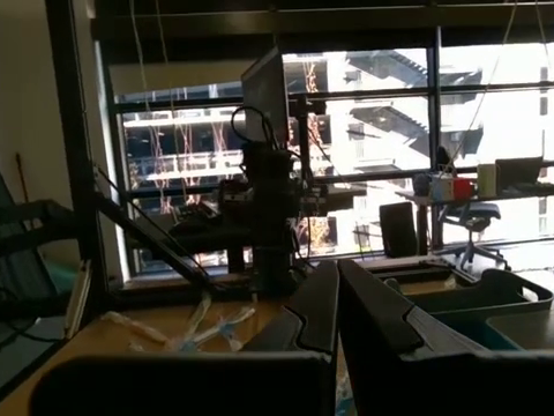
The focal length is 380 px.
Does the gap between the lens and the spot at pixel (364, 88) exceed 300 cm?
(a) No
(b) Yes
(b)
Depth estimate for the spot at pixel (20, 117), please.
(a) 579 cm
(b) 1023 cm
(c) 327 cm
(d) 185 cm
(c)
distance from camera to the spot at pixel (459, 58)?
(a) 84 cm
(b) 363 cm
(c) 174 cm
(b)
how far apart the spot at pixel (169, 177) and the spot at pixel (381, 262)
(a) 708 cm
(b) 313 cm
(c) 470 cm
(b)
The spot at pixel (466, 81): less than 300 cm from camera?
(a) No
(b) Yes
(a)
